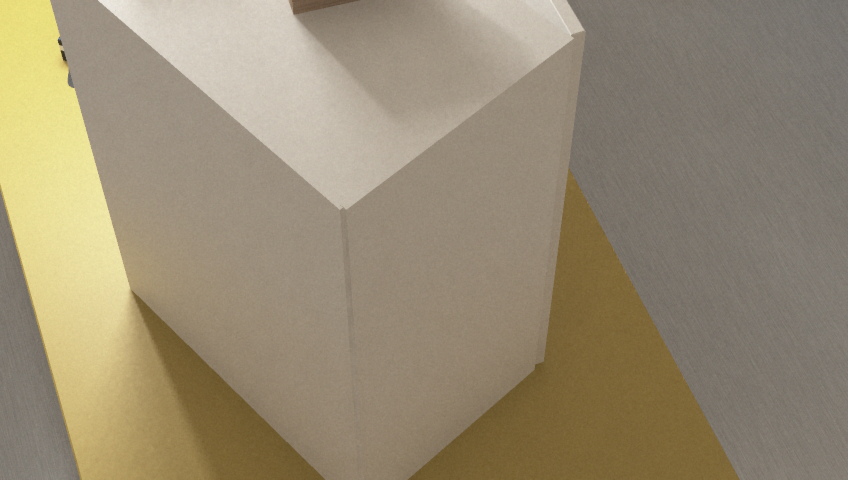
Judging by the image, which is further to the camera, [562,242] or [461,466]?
[562,242]

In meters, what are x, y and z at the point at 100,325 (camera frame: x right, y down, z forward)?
(-0.378, 0.100, 1.800)

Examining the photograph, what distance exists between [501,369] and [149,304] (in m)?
0.429

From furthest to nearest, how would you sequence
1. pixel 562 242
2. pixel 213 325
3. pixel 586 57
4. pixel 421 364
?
pixel 586 57 → pixel 562 242 → pixel 213 325 → pixel 421 364

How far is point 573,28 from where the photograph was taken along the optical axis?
132.1 centimetres

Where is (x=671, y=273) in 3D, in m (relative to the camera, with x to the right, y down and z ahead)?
(0.441, 0.060, 2.744)

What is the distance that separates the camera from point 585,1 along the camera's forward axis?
10.265ft

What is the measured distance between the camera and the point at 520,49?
130.7 cm

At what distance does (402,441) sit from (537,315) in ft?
0.665

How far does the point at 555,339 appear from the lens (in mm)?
1790

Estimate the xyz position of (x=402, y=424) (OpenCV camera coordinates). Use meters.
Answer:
(-0.022, 0.189, 1.574)

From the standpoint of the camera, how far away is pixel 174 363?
5.808 ft

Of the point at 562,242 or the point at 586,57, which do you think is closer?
the point at 562,242

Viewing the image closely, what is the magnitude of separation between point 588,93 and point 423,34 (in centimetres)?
170.4

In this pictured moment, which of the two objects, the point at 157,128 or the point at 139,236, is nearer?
the point at 157,128

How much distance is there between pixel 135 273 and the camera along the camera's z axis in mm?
1773

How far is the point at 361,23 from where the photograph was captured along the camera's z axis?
1.323m

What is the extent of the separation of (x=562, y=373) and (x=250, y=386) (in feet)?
1.170

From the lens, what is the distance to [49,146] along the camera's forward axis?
1.954m

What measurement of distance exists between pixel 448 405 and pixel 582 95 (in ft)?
4.757

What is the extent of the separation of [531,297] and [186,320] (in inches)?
15.59

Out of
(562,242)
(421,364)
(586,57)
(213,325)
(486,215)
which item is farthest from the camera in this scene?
(586,57)

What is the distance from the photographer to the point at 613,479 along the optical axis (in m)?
1.686
